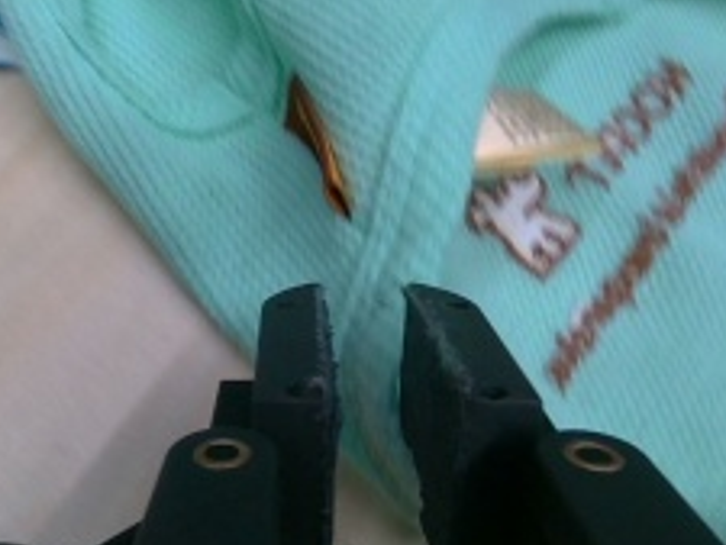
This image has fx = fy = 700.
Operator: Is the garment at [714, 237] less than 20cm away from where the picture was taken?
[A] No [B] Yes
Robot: [B] Yes
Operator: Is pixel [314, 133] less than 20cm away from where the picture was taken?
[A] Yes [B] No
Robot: [A] Yes
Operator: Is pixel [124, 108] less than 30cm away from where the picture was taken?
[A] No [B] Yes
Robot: [B] Yes
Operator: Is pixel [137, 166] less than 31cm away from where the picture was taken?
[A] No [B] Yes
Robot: [B] Yes
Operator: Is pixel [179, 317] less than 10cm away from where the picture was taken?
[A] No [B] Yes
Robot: [A] No
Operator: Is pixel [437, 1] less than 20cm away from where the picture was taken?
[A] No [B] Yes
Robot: [B] Yes
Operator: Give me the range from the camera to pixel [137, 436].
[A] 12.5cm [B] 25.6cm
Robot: [A] 12.5cm
